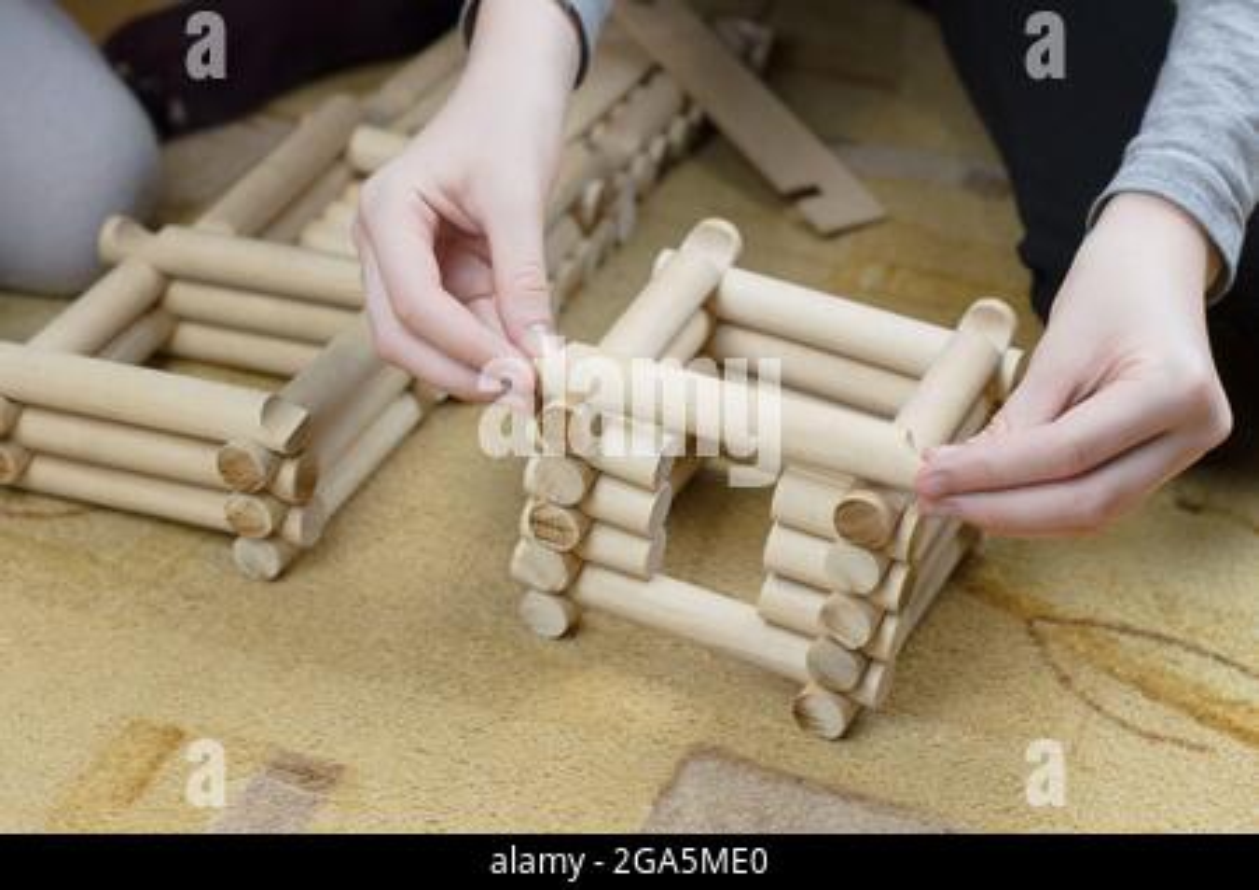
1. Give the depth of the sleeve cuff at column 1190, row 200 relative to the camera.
93.2 cm.
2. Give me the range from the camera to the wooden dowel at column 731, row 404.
95.1 cm.
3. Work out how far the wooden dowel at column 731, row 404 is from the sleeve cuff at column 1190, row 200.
18.5 cm.
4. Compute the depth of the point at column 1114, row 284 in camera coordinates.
91.1 cm.
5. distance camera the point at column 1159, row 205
93.4 cm.
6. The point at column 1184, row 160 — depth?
94.0 cm.
